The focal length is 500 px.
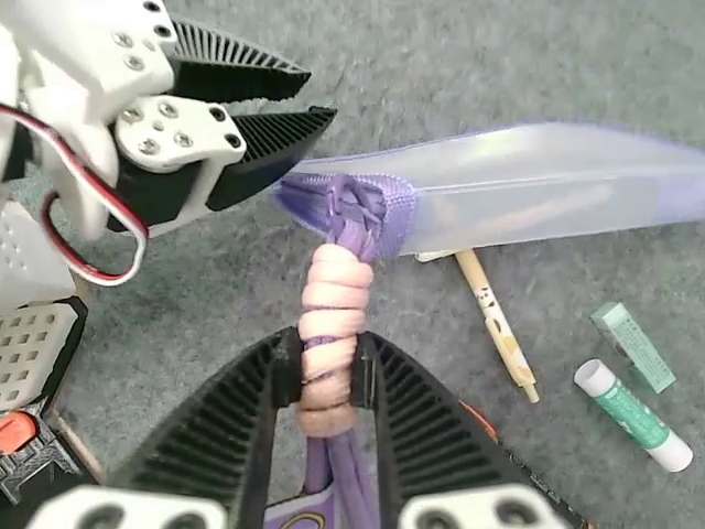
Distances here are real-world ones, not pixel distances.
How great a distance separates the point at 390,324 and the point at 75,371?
0.596ft

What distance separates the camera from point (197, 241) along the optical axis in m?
0.296

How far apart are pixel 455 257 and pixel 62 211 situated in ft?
0.766

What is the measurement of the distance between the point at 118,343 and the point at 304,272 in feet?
0.370

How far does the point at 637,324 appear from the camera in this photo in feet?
1.016

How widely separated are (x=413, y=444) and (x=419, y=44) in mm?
299

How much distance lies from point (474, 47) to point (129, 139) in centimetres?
26.9

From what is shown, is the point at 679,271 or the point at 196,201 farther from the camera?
the point at 679,271

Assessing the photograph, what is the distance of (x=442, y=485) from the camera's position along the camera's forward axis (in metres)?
0.080

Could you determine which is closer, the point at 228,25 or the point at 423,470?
the point at 423,470

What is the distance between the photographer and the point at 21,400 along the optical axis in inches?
10.52

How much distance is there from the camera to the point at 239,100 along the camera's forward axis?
7.74 inches

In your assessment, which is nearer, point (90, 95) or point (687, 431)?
point (90, 95)

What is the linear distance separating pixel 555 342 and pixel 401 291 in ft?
0.342

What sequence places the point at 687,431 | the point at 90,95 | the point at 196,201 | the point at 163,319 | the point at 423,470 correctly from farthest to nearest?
1. the point at 687,431
2. the point at 163,319
3. the point at 196,201
4. the point at 90,95
5. the point at 423,470

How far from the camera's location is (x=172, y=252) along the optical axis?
293 millimetres

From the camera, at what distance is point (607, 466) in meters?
0.311

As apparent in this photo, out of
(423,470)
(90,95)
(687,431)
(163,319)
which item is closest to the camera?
(423,470)

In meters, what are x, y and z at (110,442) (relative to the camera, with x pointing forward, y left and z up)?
(0.278, 0.140, -0.099)

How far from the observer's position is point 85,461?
277 mm

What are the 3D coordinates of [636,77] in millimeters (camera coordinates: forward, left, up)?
(346, -190, 130)

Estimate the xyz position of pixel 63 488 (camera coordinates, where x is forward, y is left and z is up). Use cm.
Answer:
(27.1, 16.3, -12.2)

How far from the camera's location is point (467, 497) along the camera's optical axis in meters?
0.076
